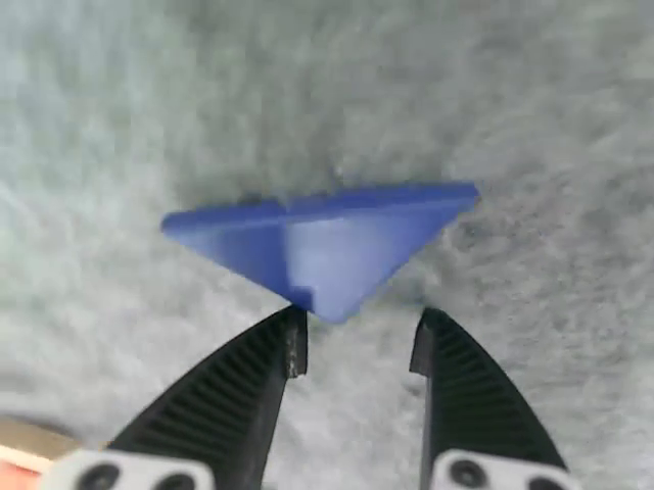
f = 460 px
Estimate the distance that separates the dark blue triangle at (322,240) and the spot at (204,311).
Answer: Approximately 4.5 cm
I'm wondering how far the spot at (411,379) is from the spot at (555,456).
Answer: Approximately 6.7 cm
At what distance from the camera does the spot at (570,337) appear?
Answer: Approximately 13.4 cm
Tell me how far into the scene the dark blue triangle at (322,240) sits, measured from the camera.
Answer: Approximately 10.7 cm
